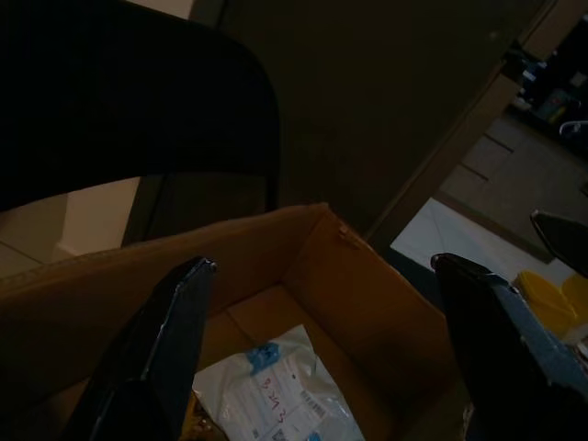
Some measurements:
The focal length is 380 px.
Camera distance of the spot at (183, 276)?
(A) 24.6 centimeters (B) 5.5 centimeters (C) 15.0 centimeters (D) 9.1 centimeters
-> (D)
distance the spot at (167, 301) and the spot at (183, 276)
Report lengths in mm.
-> 11 millimeters
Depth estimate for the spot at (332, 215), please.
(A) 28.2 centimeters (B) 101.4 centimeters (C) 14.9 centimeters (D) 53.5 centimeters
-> (D)
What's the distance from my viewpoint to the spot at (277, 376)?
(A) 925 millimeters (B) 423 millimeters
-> (B)
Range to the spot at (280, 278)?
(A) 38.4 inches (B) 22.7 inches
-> (B)
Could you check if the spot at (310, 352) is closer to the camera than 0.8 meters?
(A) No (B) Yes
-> (B)
